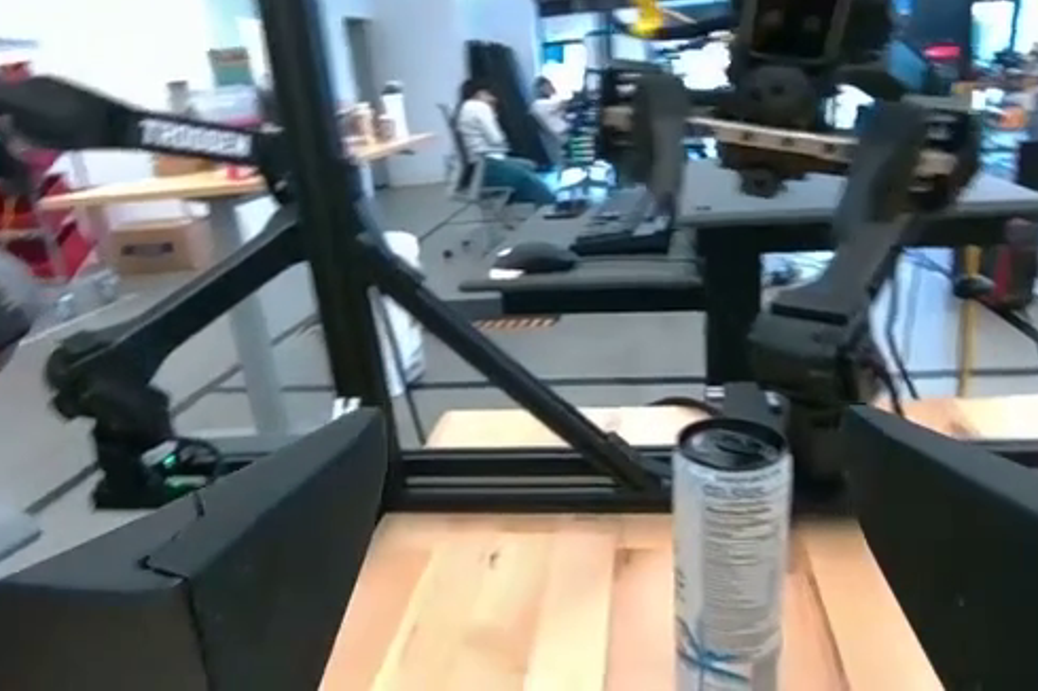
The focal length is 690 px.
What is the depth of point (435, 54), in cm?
457.0
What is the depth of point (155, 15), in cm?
427.2
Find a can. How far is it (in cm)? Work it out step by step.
Location: (734, 458)
Endpoints: (676, 554), (786, 554)
Apparent size = 786 − 676 = 110 px
True size ≈ 5.3 cm
Distance = focal length × true size / apparent size = 690 × 5.3 / 110 = 33.2 cm
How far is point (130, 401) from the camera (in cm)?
59.0
